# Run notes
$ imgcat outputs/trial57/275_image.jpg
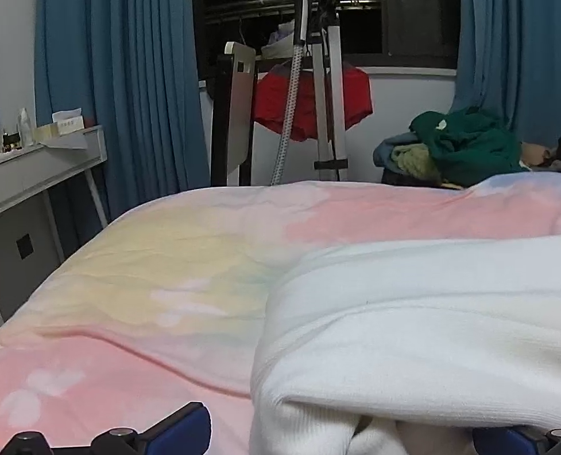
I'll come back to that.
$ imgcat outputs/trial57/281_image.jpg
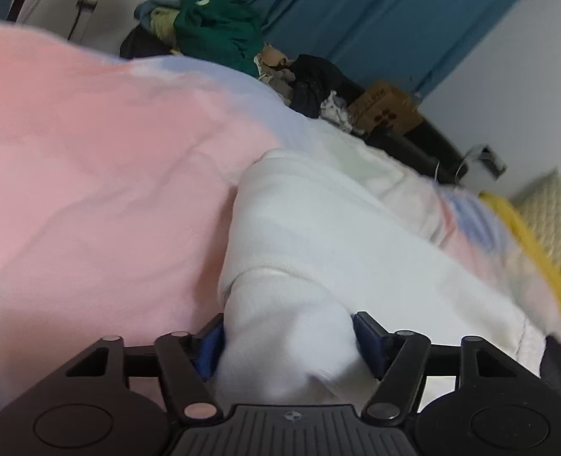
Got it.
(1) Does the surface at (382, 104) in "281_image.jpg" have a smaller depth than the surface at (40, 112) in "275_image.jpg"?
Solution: yep
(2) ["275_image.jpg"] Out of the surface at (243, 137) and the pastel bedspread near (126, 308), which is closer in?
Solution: the pastel bedspread near (126, 308)
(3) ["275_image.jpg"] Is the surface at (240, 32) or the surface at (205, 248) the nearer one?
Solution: the surface at (205, 248)
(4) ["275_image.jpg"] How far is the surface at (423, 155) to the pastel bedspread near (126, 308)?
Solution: 134cm
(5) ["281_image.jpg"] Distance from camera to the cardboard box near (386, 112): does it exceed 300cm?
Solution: nope
